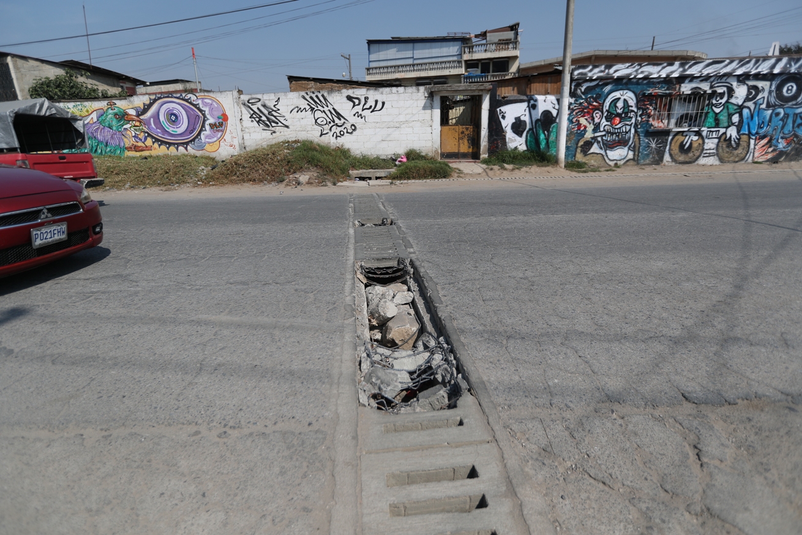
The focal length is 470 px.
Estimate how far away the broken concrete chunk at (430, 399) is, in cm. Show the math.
Endpoints: (417, 397), (448, 397)
Physical size ≈ 19.1 cm
Apparent size = 448 − 417 = 31 px
Distance from the camera = focal length × physical size / apparent size = 470 × 19.1 / 31 = 289.6 cm
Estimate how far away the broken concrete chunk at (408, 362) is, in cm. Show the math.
Endpoints: (392, 364), (430, 354)
Physical size ≈ 28.5 cm
Apparent size = √((430 − 392)² + (364 − 354)²) = 39 px
Distance from the camera = focal length × physical size / apparent size = 470 × 28.5 / 39 = 343.5 cm
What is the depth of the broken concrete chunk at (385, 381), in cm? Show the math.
Endpoints: (364, 377), (410, 386)
Physical size ≈ 31.2 cm
Apparent size = √((410 − 364)² + (386 − 377)²) = 47 px
Distance from the camera = focal length × physical size / apparent size = 470 × 31.2 / 47 = 312.0 cm
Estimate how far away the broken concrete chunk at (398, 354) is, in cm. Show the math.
Endpoints: (389, 354), (412, 353)
Physical size ≈ 17.7 cm
Apparent size = √((412 − 389)² + (354 − 353)²) = 23 px
Distance from the camera = focal length × physical size / apparent size = 470 × 17.7 / 23 = 361.7 cm
